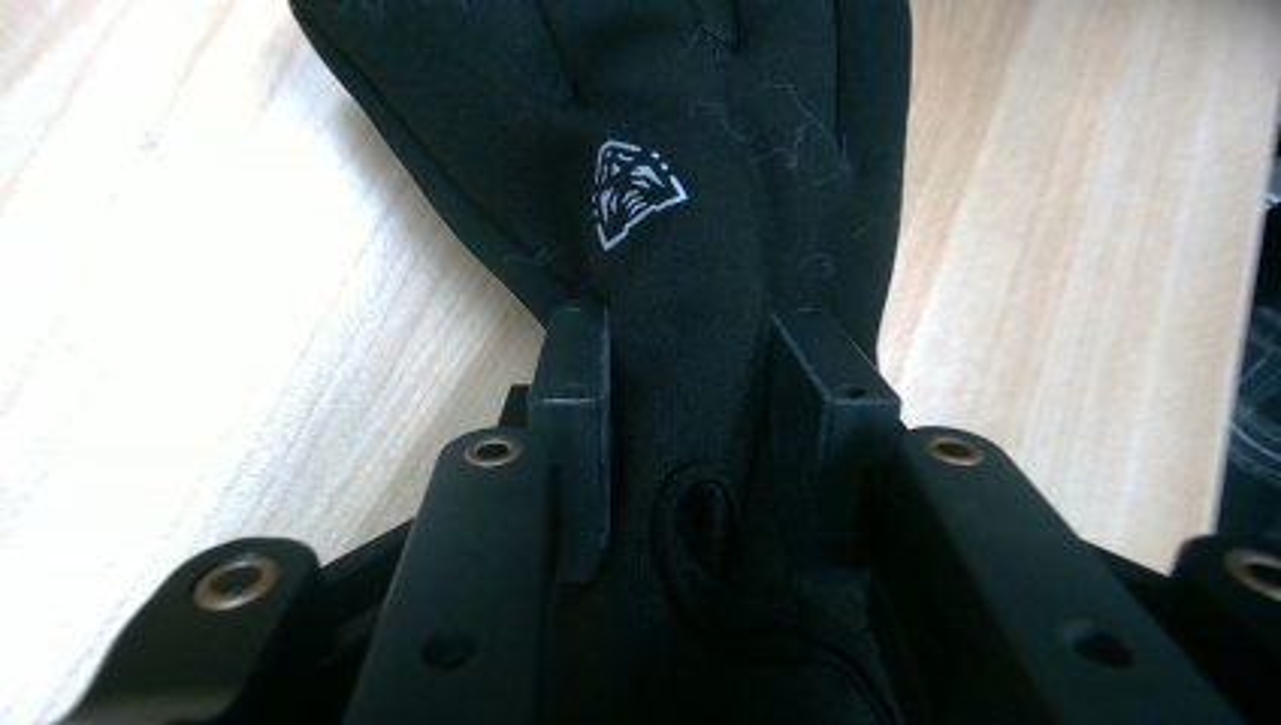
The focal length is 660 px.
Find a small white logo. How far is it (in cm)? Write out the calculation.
Location: (638, 185)
Edge pixels: (594, 205), (662, 160)
Apparent size = √((662 - 594)² + (205 - 160)²) = 82 px
Physical size ≈ 1.3 cm
Depth = focal length · physical size / apparent size = 660 · 1.3 / 82 = 10.5 cm
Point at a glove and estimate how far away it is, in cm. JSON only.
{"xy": [648, 146], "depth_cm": 10.2}
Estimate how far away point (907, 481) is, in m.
0.072
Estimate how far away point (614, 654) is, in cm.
8.5
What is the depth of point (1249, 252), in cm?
17.5
